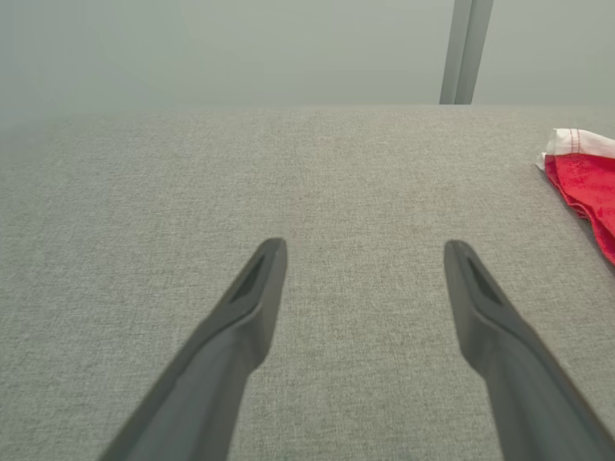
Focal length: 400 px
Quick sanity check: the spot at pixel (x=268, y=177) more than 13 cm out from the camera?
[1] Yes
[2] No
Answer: 1
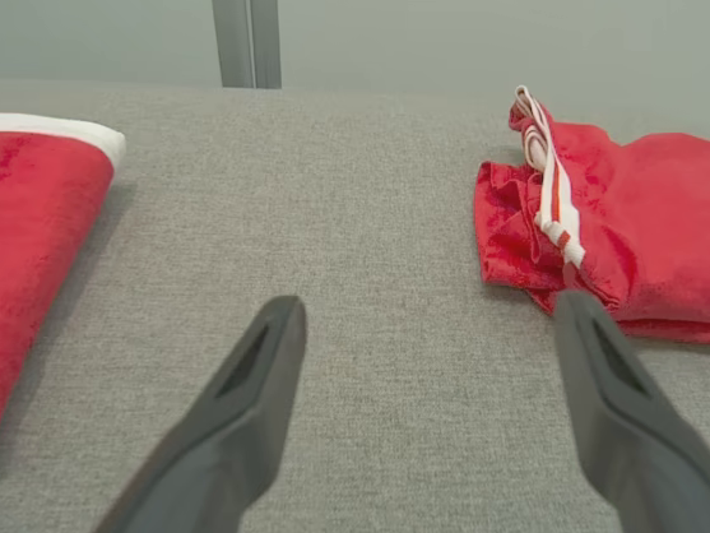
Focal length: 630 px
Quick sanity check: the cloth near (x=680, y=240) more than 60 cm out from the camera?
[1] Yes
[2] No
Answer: 2
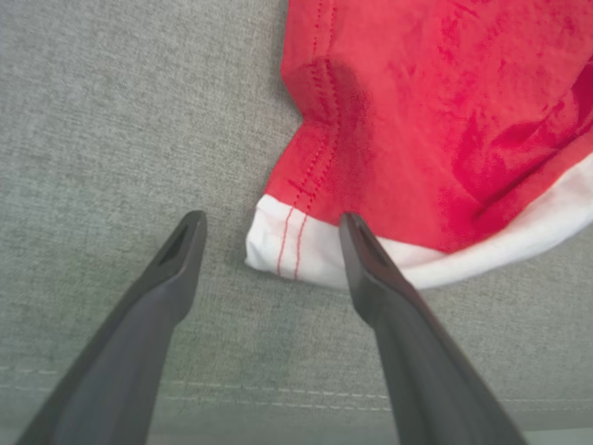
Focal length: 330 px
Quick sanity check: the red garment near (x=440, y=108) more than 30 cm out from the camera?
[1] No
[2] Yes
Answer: 1
